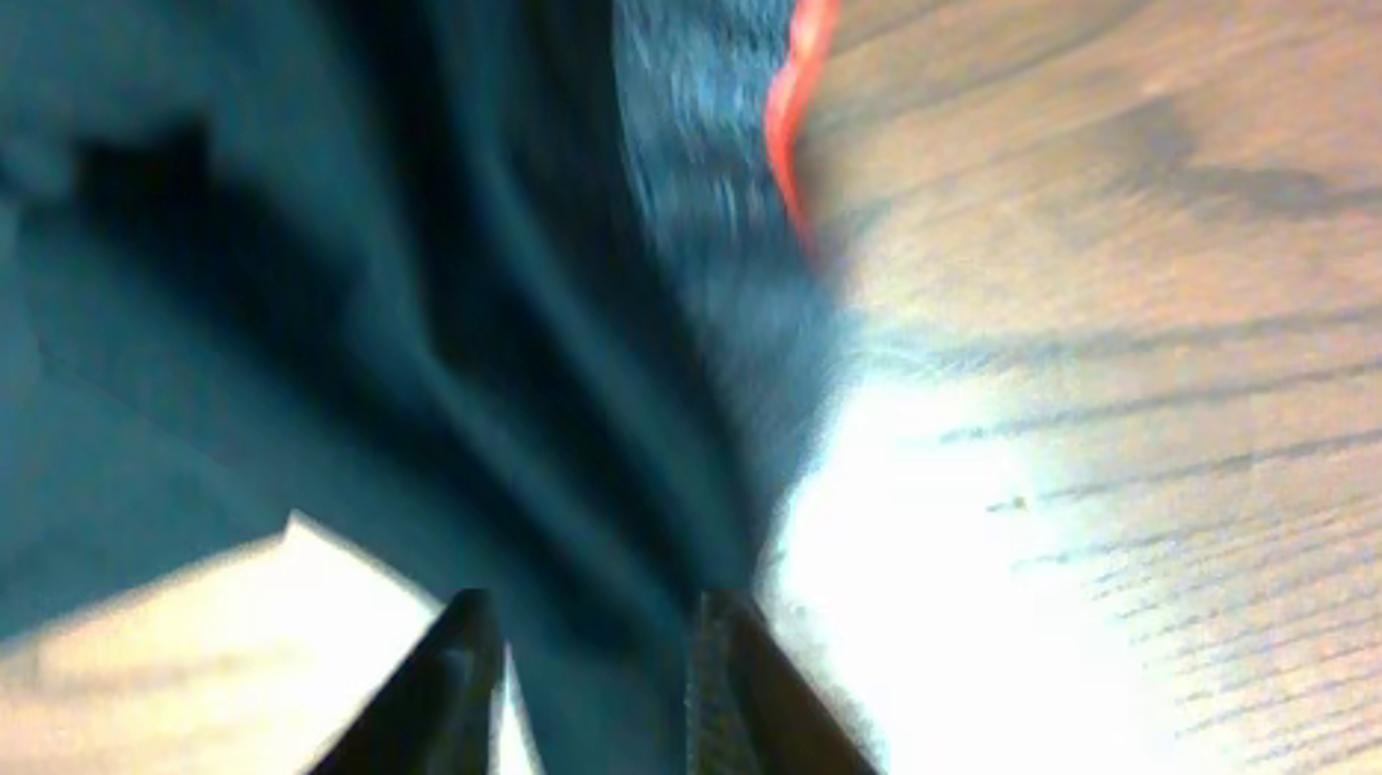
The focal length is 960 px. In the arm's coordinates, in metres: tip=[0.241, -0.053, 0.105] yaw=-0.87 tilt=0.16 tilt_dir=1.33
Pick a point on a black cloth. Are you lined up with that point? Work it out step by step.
Black cloth: pixel (155, 241)
Where the gripper would land: (653, 318)
Gap right in the image: about -0.110 m
Gap up in the image: about 0.013 m
Image right, in the arm's axes = (cos(yaw), sin(yaw)) = (cos(-0.87), sin(-0.87)) = (0.645, -0.764)
Image up, in the arm's axes = (-sin(yaw), cos(yaw)) = (0.764, 0.645)
Move = gap right * image right + gap up * image up = -0.110 * (0.645, -0.764) + 0.013 * (0.764, 0.645) = (-0.061, 0.092) m
New position = tip + move = (0.241, -0.053) + (-0.061, 0.092) = (0.180, 0.039) m
Length of the move = sqrt((-0.061)^2 + 0.092^2) = 0.110 m
Lined up (within 0.02 m)? 0.110 >= 0.02, so no
